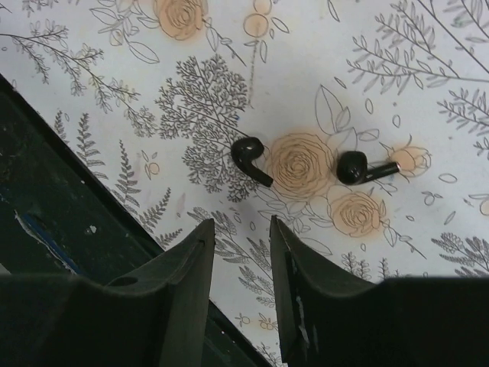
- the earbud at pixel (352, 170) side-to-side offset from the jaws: 2 inches to the right
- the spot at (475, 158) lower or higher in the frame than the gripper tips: higher
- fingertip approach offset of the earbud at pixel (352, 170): 1 inch
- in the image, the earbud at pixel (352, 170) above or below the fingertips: above
